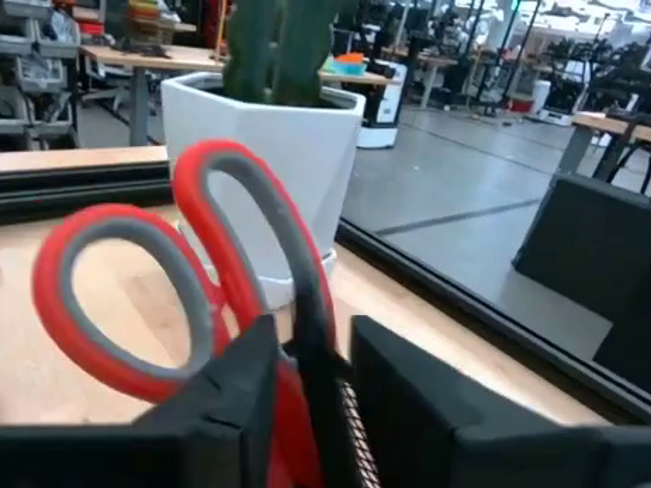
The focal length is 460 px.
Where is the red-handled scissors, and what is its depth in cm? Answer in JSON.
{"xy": [180, 267], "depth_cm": 10.8}
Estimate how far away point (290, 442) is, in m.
0.10
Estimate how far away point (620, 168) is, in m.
2.25
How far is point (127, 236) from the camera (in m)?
0.10
